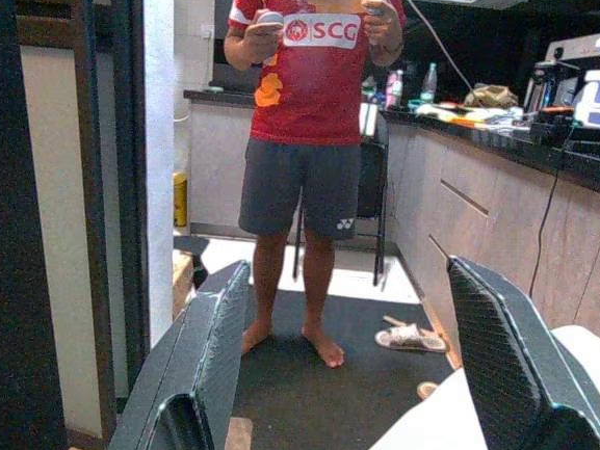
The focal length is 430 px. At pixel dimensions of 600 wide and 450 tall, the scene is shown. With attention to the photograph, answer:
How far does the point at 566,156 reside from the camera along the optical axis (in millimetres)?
958

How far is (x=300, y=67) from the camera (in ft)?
3.687

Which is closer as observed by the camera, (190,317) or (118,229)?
(190,317)

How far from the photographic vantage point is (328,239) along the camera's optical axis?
4.325 feet

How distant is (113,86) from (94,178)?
0.213m

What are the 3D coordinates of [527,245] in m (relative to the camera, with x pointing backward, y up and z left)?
(-1.096, -0.053, -0.587)

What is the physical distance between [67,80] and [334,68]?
646 mm

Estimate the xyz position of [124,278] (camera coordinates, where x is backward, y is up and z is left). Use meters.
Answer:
(-1.010, -0.127, 0.421)

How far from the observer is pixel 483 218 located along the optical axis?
1354mm

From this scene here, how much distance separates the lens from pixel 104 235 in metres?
0.870

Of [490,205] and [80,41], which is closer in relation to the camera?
[80,41]

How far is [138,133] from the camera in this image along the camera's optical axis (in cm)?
94.7

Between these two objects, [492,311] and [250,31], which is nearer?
[492,311]

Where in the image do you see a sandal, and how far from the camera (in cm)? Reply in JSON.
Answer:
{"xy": [412, 337], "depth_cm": 152.0}

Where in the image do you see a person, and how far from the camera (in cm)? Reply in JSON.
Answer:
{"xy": [307, 95], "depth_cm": 115.0}

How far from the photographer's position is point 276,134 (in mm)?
1210

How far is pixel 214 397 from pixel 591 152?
1123 millimetres

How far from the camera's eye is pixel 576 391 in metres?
0.069

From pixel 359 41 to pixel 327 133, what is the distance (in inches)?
10.13
